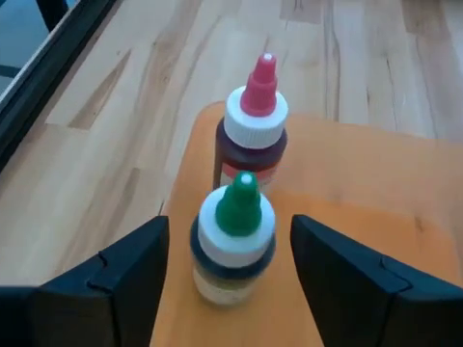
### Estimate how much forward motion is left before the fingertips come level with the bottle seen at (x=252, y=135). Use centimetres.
Roughly 4 centimetres ahead of the tips.

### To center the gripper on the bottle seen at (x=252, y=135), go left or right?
I'd say right.

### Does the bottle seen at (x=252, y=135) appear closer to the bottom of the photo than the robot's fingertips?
No.

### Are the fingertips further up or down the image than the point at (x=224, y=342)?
In the image, the fingertips appear further up.

